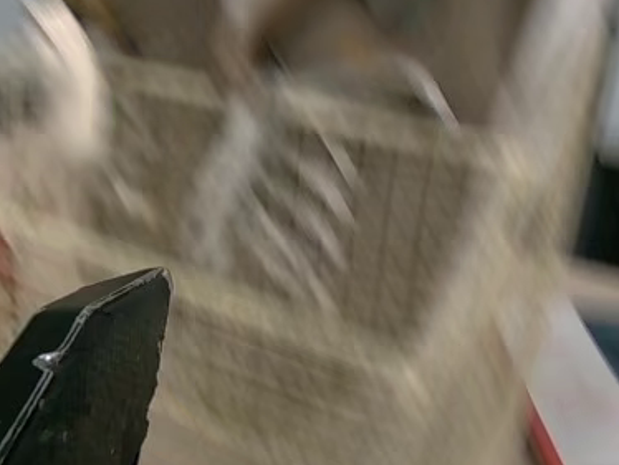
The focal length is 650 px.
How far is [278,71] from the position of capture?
224mm

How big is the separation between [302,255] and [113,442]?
0.15 meters

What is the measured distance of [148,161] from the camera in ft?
0.84

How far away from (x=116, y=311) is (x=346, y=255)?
0.481 ft

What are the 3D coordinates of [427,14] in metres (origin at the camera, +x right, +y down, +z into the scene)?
(0.037, -0.068, 0.196)

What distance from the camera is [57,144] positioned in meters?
0.25

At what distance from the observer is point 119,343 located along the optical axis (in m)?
0.08

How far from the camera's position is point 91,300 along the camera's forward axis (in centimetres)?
8.2

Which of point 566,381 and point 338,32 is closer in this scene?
point 338,32

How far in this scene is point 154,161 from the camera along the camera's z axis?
0.26 meters

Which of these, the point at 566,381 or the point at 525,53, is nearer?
the point at 525,53

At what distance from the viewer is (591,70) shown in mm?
208

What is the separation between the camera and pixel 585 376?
419mm

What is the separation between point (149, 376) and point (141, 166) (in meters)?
0.18

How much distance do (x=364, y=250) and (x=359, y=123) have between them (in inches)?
1.71

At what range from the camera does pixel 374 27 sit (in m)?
0.21

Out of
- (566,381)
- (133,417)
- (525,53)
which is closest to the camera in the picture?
(133,417)

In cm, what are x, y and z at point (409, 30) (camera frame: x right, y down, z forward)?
(3.3, -6.6, 20.7)

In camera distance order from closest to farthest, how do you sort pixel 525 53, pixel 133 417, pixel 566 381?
pixel 133 417 < pixel 525 53 < pixel 566 381

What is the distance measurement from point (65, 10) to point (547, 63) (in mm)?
183

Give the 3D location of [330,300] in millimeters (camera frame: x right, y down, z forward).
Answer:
(8, 24, 232)

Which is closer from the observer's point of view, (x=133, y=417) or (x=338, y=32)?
(x=133, y=417)
